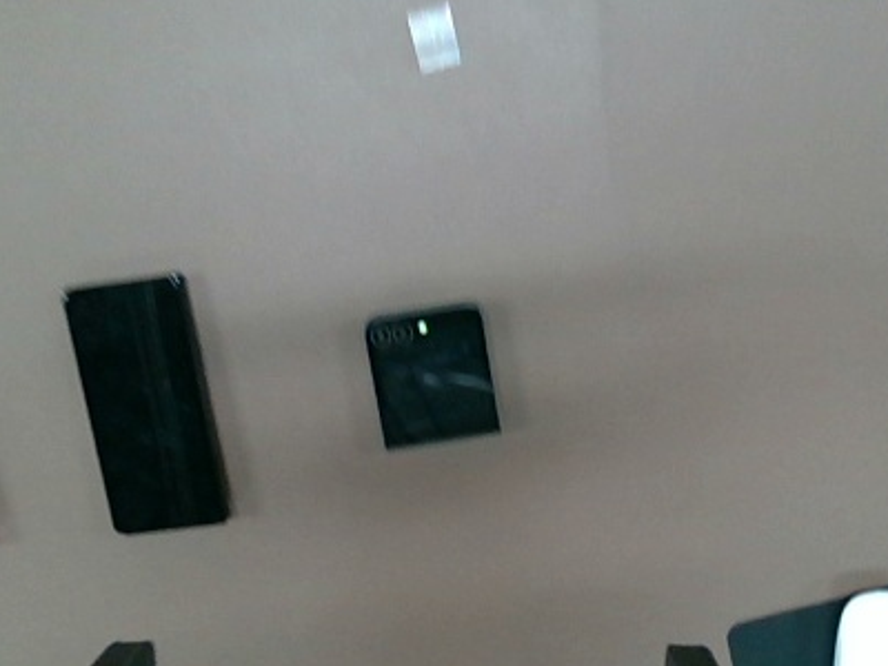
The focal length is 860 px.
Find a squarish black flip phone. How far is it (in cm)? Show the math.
Location: (429, 378)
Opposite edges: (421, 312), (443, 441)
Apparent size = √((443 - 421)² + (441 - 312)²) = 131 px
True size ≈ 8.3 cm
Depth = focal length · true size / apparent size = 860 · 8.3 / 131 = 54.5 cm
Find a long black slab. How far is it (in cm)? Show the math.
Location: (149, 405)
Opposite edges: (122, 282), (177, 529)
Apparent size = √((177 - 122)² + (529 - 282)²) = 253 px
True size ≈ 15.8 cm
Depth = focal length · true size / apparent size = 860 · 15.8 / 253 = 53.7 cm
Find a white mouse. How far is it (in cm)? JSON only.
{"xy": [882, 664], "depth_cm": 56.9}
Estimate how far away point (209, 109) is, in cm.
49.1
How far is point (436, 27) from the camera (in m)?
0.48
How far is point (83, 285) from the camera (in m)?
0.51
